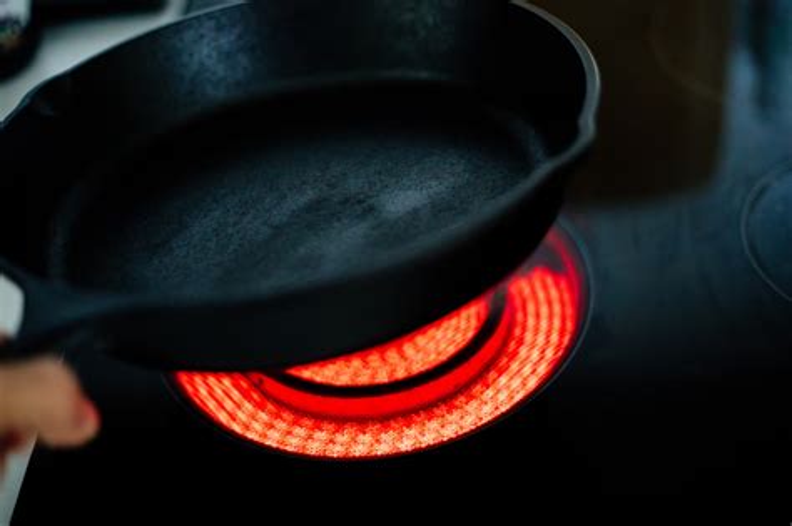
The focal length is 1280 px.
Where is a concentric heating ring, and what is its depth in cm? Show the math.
Position in the image: (411, 374)
Edges: (231, 431), (582, 314)
Size in the image = √((582 − 231)² + (431 − 314)²) = 370 px
True size ≈ 17.5 cm
Distance = focal length × true size ÷ size in the image = 1280 × 17.5 ÷ 370 = 60.5 cm
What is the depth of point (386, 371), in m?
0.608
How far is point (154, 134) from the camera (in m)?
0.645
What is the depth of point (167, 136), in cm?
64.4
